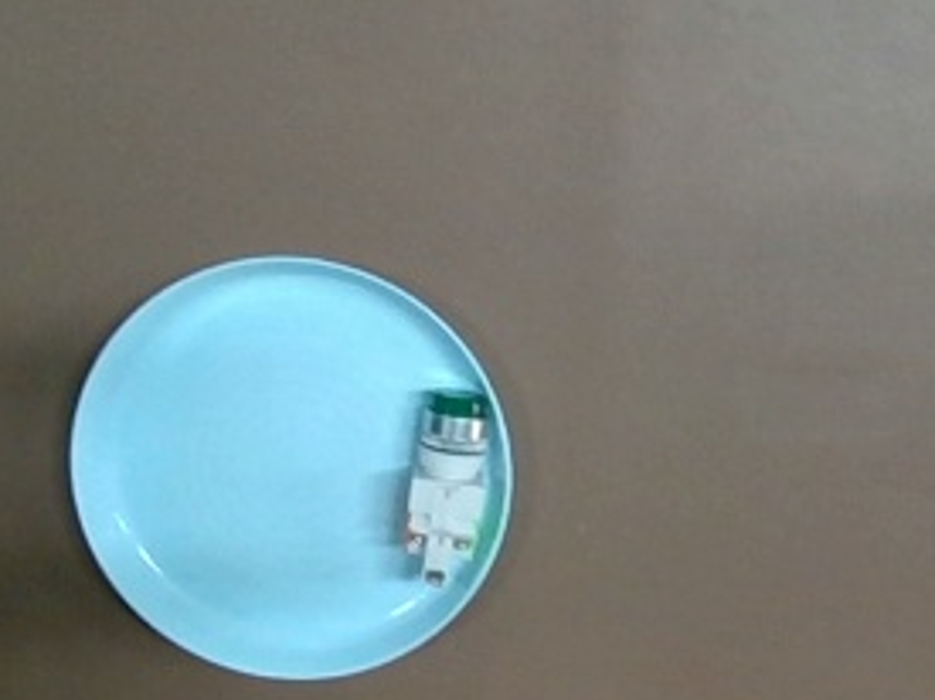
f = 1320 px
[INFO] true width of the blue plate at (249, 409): 18.6 cm
